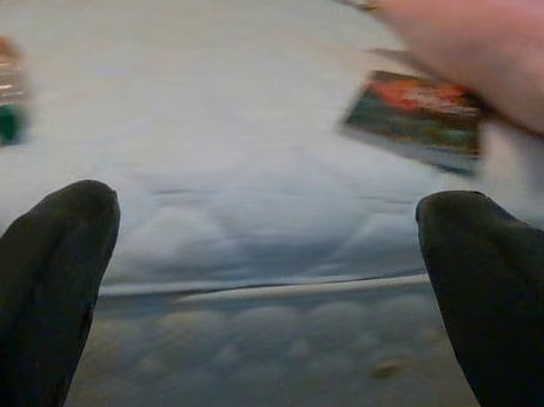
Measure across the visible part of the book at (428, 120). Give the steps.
Actual size ≈ 13.5 cm
Edge pixels: (358, 98), (479, 136)
Size in the image = √((479 - 358)² + (136 - 98)²) = 127 px
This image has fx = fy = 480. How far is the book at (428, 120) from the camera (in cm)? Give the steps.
Depth = focal length · actual size / size in the image = 480 · 13.5 / 127 = 51.0 cm
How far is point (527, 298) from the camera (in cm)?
6.6
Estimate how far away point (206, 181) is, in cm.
42.0
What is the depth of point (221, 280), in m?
0.402
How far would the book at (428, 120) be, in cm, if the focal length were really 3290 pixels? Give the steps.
Depth = focal length · actual size / size in the image = 3290 · 13.5 / 127 = 349.7 cm
